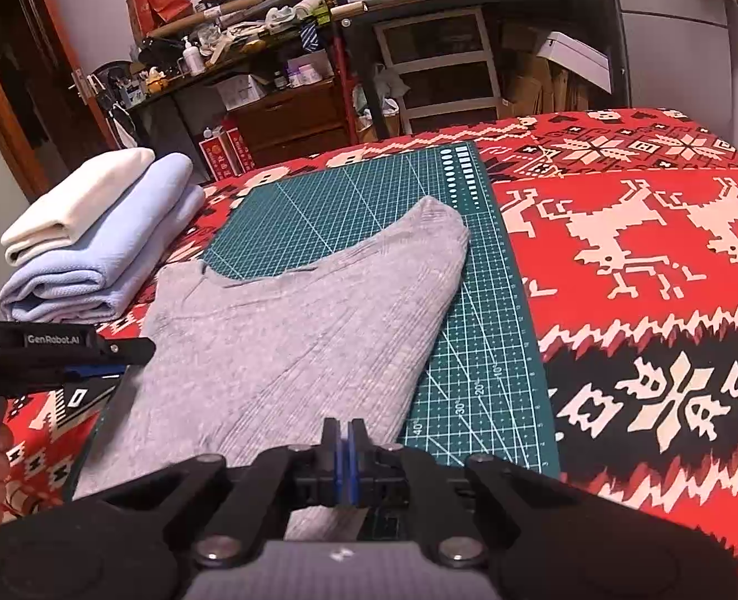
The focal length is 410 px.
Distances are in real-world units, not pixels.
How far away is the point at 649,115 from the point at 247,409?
612mm

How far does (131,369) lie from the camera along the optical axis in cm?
25.6

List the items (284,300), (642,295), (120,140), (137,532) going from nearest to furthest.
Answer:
1. (137,532)
2. (642,295)
3. (284,300)
4. (120,140)

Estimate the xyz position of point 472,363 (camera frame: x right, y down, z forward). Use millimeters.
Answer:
(55, 33, 211)

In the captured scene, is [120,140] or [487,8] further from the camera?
[120,140]

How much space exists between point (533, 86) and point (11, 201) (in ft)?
6.780

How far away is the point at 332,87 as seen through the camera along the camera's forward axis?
58.12 inches

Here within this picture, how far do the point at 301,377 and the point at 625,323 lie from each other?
18.3cm

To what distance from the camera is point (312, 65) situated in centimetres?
148.4

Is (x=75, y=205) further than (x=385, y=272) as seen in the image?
Yes

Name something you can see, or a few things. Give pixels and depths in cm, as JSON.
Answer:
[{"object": "red patterned cover", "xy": [661, 297], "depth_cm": 20.6}, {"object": "garment", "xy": [299, 323], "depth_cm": 24.4}, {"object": "mat", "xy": [488, 352], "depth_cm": 21.4}]

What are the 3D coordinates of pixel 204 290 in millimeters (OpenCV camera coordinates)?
(-130, -9, 310)

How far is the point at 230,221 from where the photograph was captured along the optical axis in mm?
465

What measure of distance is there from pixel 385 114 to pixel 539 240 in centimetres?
137.1

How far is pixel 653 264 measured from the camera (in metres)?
0.229

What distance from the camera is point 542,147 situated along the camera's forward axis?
414 mm

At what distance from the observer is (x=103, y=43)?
1.661m

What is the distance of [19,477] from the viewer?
0.220m
